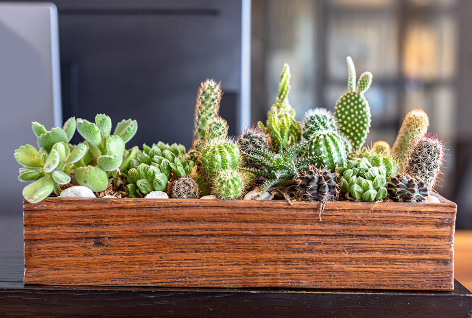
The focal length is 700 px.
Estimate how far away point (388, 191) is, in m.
0.56
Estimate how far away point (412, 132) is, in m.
0.64
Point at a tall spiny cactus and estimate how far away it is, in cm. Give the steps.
Pixel: (354, 108)
Opposite edges: (350, 57), (354, 148)
Size in the image = sqrt((354 - 350)^2 + (148 - 57)^2) = 91 px
True size: about 8.7 cm
Depth = focal length * true size / size in the image = 700 * 8.7 / 91 = 66.9 cm
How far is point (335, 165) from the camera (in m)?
0.58
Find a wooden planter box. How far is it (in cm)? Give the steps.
Pixel: (241, 244)
Opposite edges: (26, 240), (452, 250)
Size in the image = sqrt((452 - 26)^2 + (250 - 240)^2) = 426 px
True size: about 33.6 cm
Depth = focal length * true size / size in the image = 700 * 33.6 / 426 = 55.2 cm
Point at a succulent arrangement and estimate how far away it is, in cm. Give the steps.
Pixel: (242, 156)
Opposite edges: (18, 159), (444, 149)
Size in the image = sqrt((444 - 18)^2 + (159 - 149)^2) = 426 px
True size: about 35.7 cm
Depth = focal length * true size / size in the image = 700 * 35.7 / 426 = 58.7 cm
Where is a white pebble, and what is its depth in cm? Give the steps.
Pixel: (77, 192)
Opposite edges: (60, 193), (93, 192)
Size in the image = sqrt((93 - 60)^2 + (193 - 192)^2) = 33 px
True size: about 2.6 cm
Depth = focal length * true size / size in the image = 700 * 2.6 / 33 = 55.2 cm
